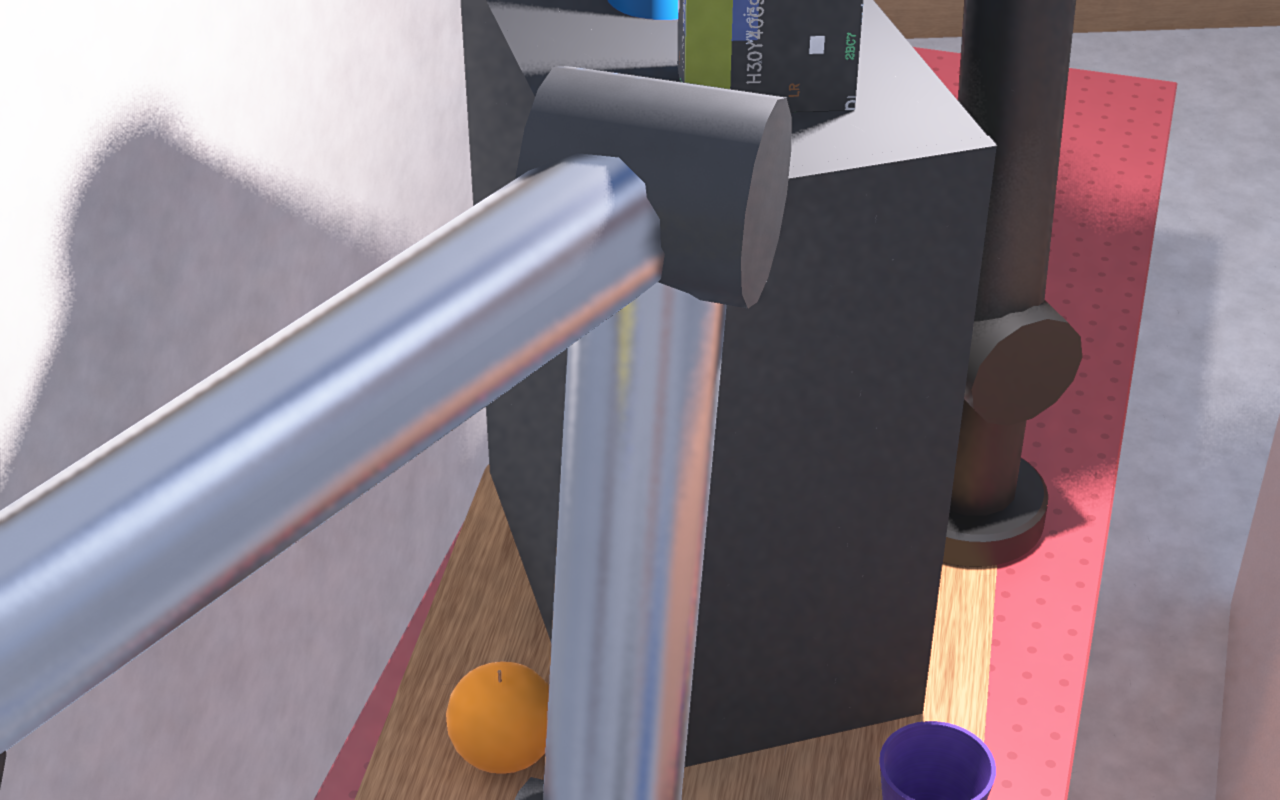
<question>What's nearer the camera in this picture, the spot at pixel <1197, 637> or the spot at pixel <635, 193>?</question>
<answer>spot at pixel <635, 193></answer>
<question>What distance separates the spot at pixel <1085, 768> from the camera, in feet? Roughly is fine. Number only.</question>
<answer>8</answer>
<question>how much further back is the spot at pixel <390, 527> compared to the spot at pixel <902, 617>
I need it in feet. Roughly is fine. Number only.</question>
<answer>3</answer>
<question>Which is farther out, the spot at pixel <302, 237> or the spot at pixel <655, 407>?</question>
<answer>spot at pixel <302, 237></answer>
<question>Quick check: how far is the spot at pixel <390, 527> from the spot at pixel <902, 617>, in feet? Roughly is fine. Number only.</question>
<answer>4</answer>
<question>What's the length of the vector from the spot at pixel <635, 193> to the spot at pixel <302, 237>, in feet? Roughly is fine. Number only.</question>
<answer>4</answer>
